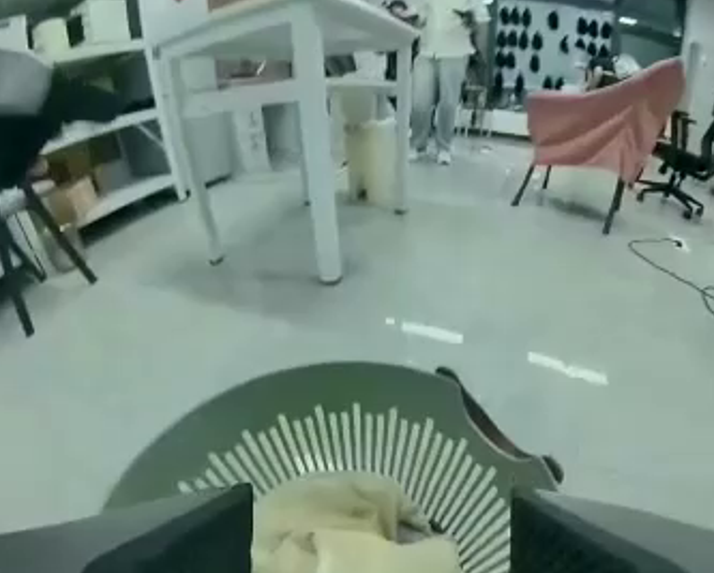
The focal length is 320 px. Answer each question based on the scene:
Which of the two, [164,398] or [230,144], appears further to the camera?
[230,144]

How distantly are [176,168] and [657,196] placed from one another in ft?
12.192

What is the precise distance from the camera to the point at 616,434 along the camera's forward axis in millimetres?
488

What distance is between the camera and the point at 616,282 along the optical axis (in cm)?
97.3

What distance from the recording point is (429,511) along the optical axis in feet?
1.129

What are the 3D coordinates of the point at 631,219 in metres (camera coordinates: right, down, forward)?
(1.620, -0.452, 1.567)

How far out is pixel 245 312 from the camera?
2.967 feet

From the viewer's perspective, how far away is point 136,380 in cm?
69.3

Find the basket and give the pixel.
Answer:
(333, 419)

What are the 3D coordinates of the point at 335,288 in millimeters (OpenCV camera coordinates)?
(-65, 6, 982)

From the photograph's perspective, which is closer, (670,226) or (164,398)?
(164,398)

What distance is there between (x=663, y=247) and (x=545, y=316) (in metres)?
1.146

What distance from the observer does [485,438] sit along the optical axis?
0.837 ft

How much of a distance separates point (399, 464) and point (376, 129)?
153.5 cm

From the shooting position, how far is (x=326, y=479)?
0.349m

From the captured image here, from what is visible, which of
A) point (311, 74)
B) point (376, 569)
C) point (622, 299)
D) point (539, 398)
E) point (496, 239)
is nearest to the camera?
point (376, 569)

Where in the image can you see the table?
(292, 28)

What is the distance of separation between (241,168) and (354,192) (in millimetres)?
1363

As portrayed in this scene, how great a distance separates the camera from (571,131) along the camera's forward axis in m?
1.312
